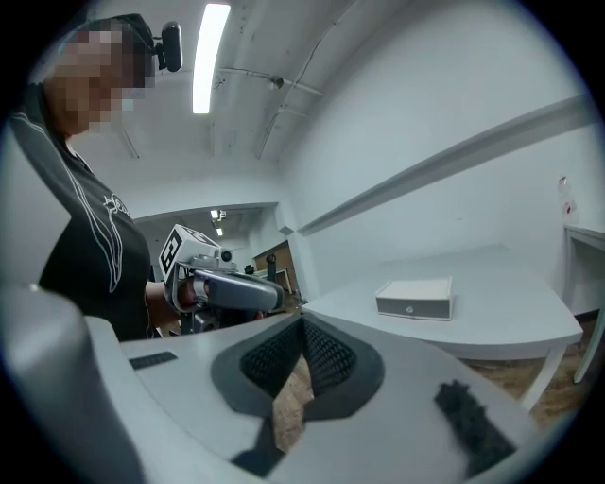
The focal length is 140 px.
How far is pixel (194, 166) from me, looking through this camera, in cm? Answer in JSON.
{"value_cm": 193.2}

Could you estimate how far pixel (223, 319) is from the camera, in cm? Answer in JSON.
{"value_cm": 17.7}

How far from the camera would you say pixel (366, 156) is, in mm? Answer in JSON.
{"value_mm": 1194}

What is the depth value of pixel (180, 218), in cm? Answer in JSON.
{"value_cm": 363.4}

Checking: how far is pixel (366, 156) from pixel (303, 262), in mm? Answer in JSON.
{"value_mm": 1889}

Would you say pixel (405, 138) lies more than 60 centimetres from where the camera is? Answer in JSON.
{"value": true}

